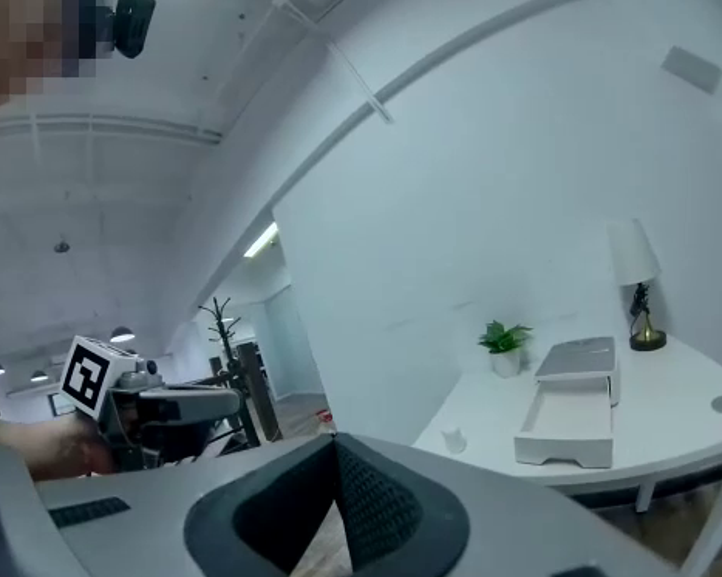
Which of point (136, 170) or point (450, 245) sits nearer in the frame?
point (450, 245)

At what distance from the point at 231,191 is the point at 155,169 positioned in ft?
4.528

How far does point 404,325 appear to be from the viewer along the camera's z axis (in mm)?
1100

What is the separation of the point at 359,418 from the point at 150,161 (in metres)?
3.450

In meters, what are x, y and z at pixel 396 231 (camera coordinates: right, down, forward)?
(0.168, -0.270, 1.100)

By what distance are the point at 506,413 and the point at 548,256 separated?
1.890 feet

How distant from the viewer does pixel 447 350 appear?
3.210 feet

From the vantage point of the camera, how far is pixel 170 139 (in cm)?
174.4

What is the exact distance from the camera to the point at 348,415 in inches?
53.20

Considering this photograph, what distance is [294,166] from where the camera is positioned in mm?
1401

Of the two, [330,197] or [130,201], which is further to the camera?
[130,201]

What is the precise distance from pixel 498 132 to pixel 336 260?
0.990m

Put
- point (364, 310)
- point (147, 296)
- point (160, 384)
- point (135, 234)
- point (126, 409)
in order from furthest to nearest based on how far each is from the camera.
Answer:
point (147, 296) > point (135, 234) > point (364, 310) > point (160, 384) > point (126, 409)

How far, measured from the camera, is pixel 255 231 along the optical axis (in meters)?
1.903

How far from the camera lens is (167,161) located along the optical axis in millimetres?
2119

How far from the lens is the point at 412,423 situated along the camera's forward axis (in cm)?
108.7

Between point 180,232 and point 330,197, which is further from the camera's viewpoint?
point 180,232

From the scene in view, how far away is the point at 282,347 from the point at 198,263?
2660 mm

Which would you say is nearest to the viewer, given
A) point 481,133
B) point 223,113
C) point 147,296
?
point 481,133

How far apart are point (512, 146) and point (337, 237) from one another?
93.3 centimetres

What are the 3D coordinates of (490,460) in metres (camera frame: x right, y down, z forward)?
(0.271, 0.331, 0.365)

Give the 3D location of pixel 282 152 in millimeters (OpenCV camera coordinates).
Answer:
(-526, -967, 1483)

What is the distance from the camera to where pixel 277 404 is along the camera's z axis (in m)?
4.253
